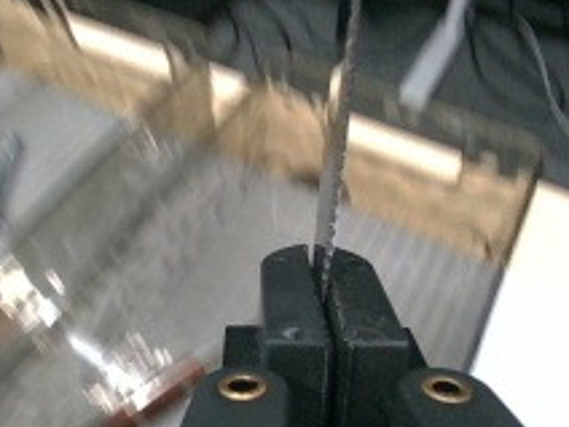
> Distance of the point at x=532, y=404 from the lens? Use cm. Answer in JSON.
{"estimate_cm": 29}
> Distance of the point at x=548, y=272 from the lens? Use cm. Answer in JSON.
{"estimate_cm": 34}
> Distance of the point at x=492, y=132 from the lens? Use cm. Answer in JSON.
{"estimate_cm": 31}
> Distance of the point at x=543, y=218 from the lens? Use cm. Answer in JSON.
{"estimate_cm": 37}
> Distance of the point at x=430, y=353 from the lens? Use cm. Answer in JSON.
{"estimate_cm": 30}
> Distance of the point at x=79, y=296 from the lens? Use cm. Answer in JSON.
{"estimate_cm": 31}
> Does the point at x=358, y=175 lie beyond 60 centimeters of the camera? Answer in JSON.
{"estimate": false}
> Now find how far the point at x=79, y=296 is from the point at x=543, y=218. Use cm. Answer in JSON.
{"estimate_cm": 28}
